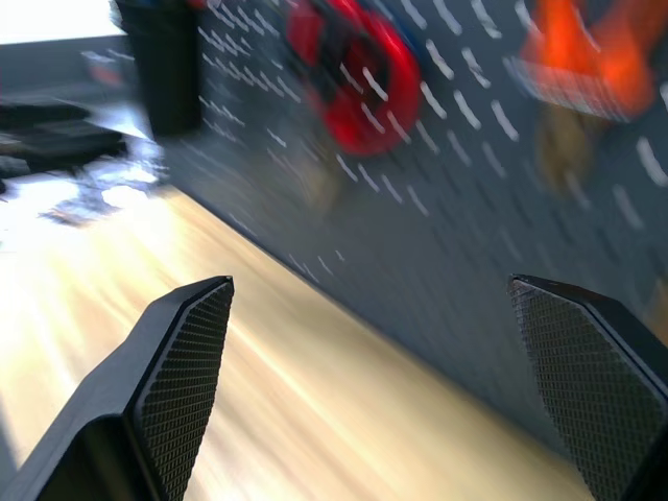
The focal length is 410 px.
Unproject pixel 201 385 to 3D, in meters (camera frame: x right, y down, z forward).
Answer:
(-0.025, 0.027, 0.081)

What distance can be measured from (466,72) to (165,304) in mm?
200

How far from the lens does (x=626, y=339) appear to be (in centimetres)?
6.7

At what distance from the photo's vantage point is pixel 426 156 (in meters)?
0.257

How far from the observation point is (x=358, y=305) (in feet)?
1.311

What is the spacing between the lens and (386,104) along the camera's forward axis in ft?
0.807

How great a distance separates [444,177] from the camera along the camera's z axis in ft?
0.839

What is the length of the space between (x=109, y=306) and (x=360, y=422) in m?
0.287

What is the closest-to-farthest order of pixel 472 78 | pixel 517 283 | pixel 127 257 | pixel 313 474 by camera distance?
pixel 517 283
pixel 472 78
pixel 313 474
pixel 127 257

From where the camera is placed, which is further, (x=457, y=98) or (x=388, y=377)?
(x=388, y=377)

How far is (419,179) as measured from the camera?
270 mm

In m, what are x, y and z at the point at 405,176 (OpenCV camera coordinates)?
(0.051, -0.050, 0.277)

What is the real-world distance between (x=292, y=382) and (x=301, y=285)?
0.396 ft

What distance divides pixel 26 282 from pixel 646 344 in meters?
0.562

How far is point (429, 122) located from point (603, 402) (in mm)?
204

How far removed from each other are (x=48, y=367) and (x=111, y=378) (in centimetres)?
38.7

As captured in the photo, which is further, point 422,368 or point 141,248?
point 141,248

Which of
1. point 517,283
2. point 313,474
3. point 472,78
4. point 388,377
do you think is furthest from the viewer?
point 388,377

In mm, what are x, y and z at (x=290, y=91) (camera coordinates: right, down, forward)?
(-30, -124, 319)

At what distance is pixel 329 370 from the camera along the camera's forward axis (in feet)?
1.194

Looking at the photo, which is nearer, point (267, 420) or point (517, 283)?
point (517, 283)

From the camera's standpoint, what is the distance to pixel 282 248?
0.461m

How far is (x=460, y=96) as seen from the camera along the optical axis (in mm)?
224
